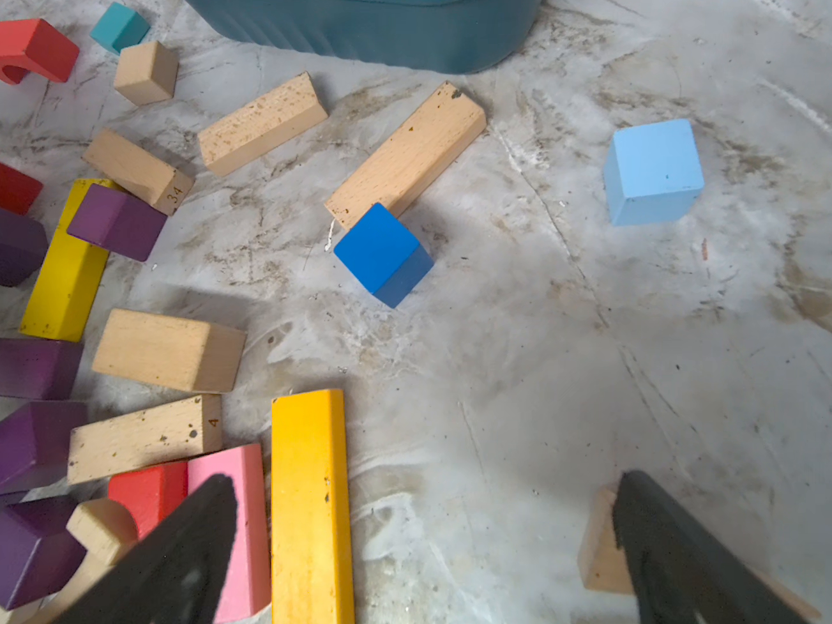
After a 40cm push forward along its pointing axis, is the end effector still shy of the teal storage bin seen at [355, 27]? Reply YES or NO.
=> NO
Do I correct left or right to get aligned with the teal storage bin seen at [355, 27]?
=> Left
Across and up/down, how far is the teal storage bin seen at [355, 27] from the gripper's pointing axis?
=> 3.9cm to the left, 8.5cm up
